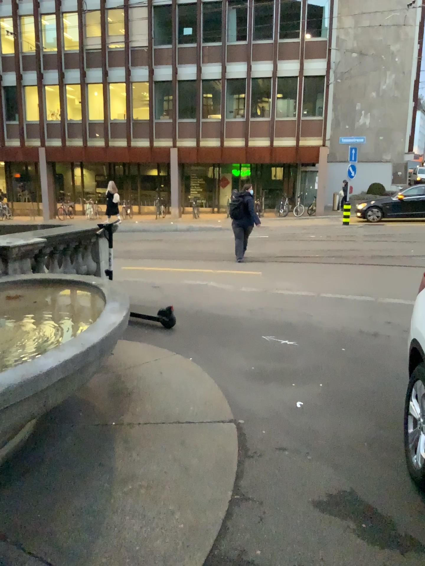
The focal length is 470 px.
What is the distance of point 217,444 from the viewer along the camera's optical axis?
9.41ft

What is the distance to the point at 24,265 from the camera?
399cm

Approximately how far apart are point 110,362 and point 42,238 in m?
1.41

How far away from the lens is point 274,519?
2.25 m

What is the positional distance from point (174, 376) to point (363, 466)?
5.51 ft

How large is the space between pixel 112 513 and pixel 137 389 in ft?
4.51

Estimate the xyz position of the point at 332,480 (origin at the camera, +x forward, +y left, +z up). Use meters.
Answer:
(2.56, -0.65, -1.10)

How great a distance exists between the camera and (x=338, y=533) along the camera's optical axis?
2.17m

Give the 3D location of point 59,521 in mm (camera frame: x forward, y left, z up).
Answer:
(2195, 706, -1141)

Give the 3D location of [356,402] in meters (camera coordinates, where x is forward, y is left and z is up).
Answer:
(3.40, -1.04, -0.91)

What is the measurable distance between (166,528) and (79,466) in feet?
2.26

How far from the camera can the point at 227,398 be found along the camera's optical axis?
137 inches

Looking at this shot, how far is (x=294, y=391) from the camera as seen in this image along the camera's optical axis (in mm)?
3602

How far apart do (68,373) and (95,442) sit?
85 cm

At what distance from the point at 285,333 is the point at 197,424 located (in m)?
2.00

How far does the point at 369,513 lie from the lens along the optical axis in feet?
7.56

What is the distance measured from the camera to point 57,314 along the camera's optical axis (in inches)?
162

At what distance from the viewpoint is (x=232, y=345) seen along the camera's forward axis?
4.56m
